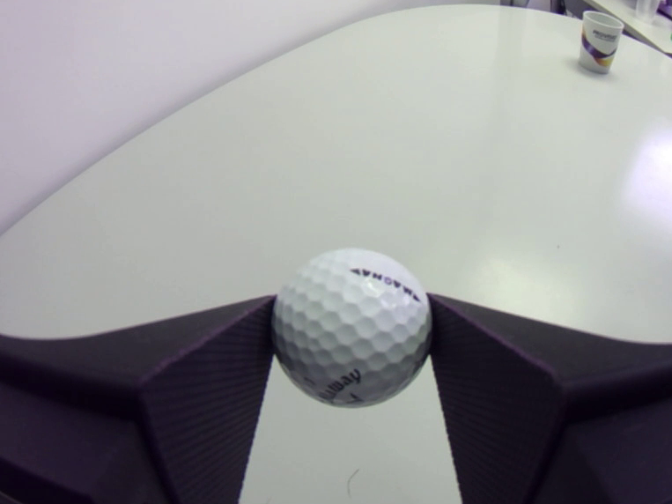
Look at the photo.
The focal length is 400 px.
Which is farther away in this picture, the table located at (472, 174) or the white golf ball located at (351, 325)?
the table
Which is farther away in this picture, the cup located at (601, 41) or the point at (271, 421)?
the cup located at (601, 41)
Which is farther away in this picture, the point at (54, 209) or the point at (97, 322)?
the point at (54, 209)
